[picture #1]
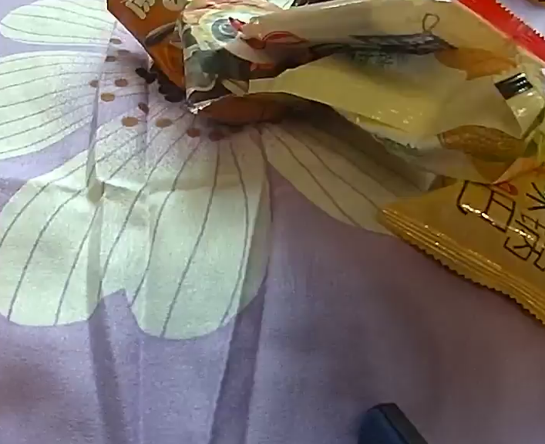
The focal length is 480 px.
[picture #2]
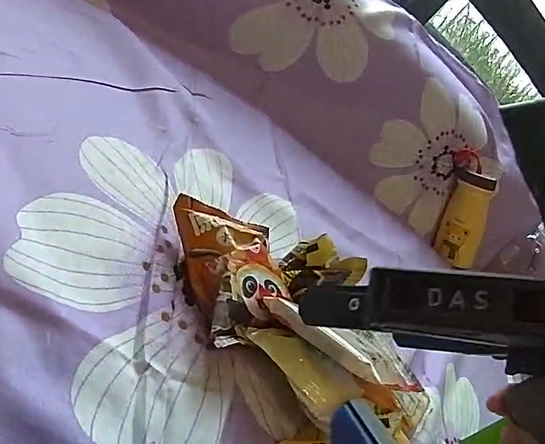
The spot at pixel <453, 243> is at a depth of 66.3cm.
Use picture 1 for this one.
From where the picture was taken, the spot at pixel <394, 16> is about 11.0cm away.
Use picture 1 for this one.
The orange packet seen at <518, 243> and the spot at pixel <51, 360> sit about 13.2cm from each other.
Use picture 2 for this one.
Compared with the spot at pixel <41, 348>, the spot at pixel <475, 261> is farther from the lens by 52.3cm.
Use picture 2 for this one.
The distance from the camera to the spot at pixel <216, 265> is 26.5cm.
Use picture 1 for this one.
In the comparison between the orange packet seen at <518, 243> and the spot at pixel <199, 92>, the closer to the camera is the orange packet seen at <518, 243>.
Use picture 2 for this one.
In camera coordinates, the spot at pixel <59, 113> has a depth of 28.7cm.
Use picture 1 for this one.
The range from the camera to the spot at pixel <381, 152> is 17.6cm.
